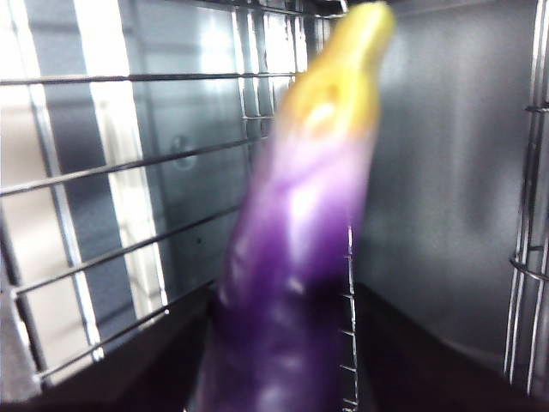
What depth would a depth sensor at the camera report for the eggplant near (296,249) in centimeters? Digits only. 10.9
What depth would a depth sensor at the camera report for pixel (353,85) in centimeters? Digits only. 11.1
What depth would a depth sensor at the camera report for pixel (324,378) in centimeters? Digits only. 11.1
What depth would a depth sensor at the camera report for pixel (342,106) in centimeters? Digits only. 11.0
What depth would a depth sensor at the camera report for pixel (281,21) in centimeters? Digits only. 23.1
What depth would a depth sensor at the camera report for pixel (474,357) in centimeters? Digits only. 24.3
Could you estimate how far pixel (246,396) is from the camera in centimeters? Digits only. 10.6
